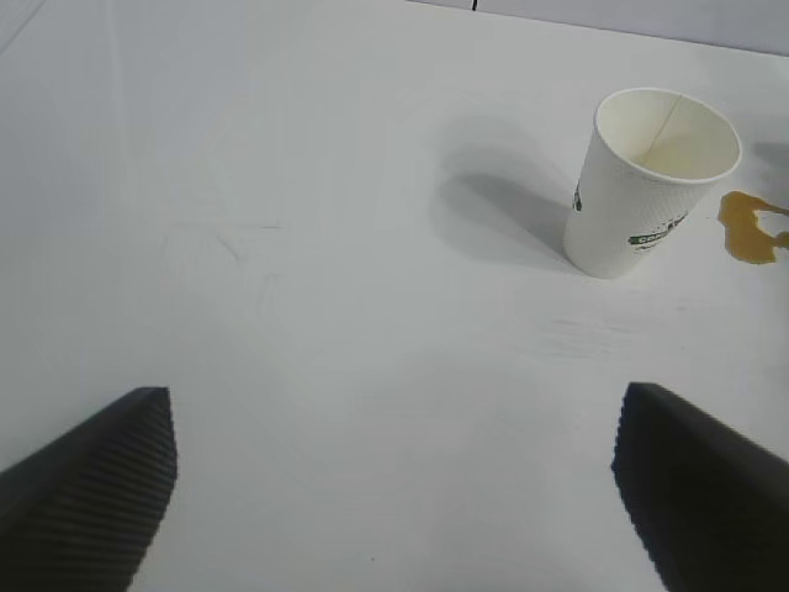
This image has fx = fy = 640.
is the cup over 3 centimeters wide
yes
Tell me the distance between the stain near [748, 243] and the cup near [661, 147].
My estimate is 13.5 centimeters.
